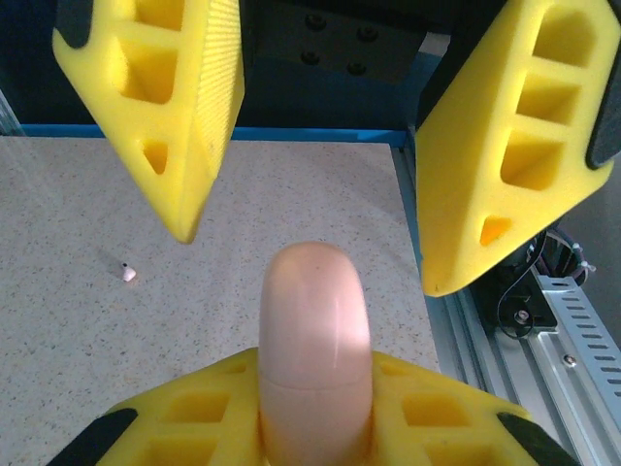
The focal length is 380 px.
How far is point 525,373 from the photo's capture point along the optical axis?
33.2 cm

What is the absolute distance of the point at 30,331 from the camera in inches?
14.23

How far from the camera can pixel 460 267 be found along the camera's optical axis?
2.79 inches

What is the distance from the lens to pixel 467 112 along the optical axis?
0.079m

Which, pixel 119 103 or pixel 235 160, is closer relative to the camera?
pixel 119 103

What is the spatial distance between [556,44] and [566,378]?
1.149 feet

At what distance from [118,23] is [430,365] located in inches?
13.50

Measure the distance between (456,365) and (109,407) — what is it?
0.995 ft

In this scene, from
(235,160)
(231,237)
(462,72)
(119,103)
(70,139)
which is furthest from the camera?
(70,139)

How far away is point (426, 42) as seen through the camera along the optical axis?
0.401 feet

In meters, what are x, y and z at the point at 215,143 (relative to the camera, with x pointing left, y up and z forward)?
(0.022, 0.021, 0.089)

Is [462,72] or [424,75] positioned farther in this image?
[424,75]

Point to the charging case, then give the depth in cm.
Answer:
[312, 340], 5.9 cm

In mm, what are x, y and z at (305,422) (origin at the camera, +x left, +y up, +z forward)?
(1, -29, 58)

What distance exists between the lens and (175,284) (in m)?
0.405

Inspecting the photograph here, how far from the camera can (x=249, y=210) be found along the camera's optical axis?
1.622 feet

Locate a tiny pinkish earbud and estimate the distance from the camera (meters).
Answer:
(128, 274), 0.402 meters

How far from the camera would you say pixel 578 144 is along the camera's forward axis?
6.8 cm

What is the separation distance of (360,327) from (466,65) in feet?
0.210
